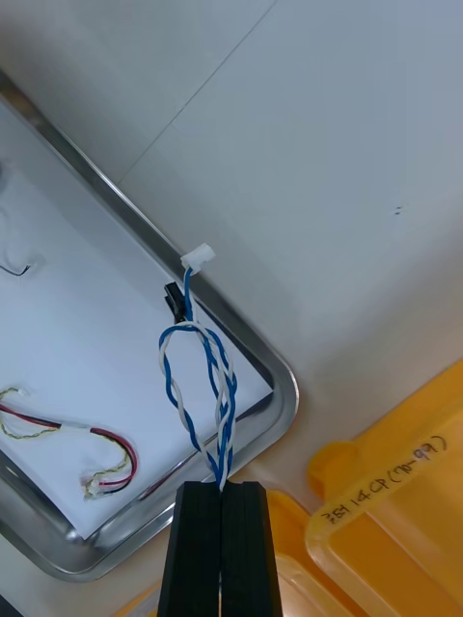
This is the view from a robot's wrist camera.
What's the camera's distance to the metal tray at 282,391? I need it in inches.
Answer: 9.6 inches
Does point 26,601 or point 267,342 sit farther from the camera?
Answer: point 26,601
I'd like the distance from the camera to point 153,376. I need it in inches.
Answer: 10.8 inches
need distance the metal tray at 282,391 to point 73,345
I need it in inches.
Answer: 6.1 inches
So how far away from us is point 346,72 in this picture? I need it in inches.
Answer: 8.7 inches
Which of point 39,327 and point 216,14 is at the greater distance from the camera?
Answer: point 39,327
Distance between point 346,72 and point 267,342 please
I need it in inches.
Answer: 6.8 inches
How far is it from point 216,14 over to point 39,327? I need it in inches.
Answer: 9.3 inches
